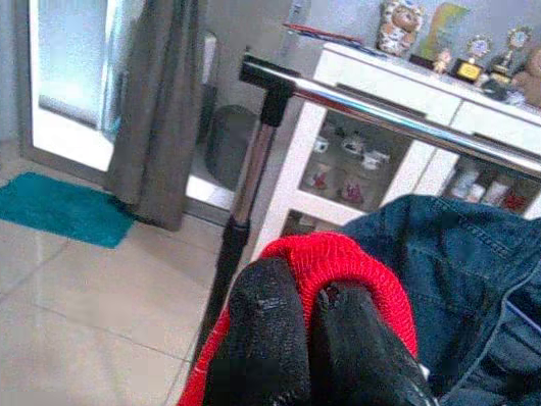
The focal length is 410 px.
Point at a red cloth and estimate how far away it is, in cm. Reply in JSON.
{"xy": [320, 259], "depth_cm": 8.5}
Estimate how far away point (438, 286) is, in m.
0.521
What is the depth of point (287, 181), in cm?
114.0
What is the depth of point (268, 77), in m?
0.394
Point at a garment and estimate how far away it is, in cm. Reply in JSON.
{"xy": [147, 175], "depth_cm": 139.8}
